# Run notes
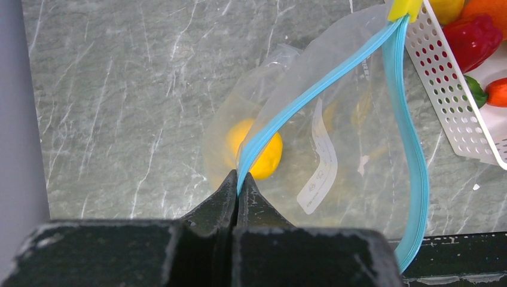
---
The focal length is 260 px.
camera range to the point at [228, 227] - 74 mm
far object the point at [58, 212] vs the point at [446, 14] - the point at [58, 212]
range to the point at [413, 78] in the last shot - 384 mm
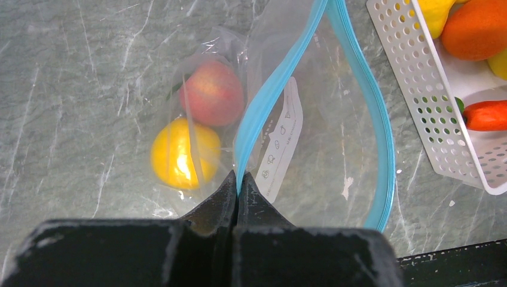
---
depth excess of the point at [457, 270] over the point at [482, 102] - 56 mm
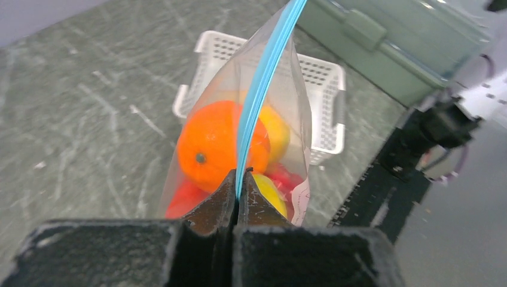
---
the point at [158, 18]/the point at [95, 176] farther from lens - the point at [158, 18]
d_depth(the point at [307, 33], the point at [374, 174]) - 147 mm
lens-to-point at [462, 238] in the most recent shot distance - 507 mm
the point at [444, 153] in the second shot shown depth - 340 mm
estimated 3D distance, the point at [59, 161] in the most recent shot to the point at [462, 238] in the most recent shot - 766 mm
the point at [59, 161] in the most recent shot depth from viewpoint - 436 mm
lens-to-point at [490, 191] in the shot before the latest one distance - 301 mm
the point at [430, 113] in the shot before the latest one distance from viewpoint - 327 mm
